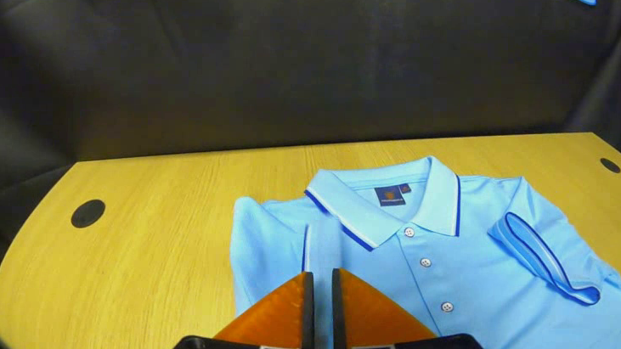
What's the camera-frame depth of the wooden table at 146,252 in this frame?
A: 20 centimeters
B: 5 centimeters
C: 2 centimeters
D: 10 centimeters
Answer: A
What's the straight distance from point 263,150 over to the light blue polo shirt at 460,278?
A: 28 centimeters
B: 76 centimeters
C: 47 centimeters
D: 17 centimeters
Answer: A
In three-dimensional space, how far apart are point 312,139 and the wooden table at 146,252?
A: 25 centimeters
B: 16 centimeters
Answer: A
